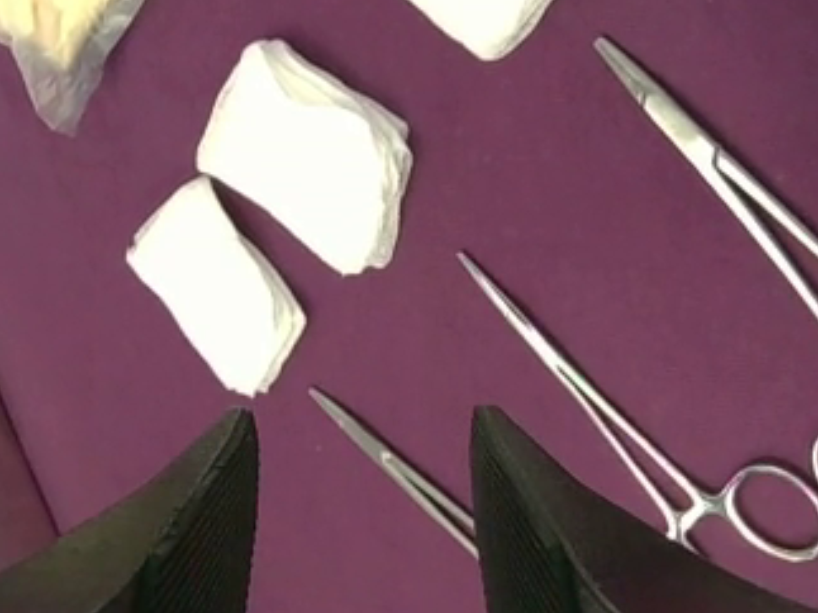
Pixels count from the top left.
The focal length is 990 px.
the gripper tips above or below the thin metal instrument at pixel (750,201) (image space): below
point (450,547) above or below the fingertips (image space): below
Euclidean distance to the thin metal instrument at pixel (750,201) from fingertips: 14 centimeters
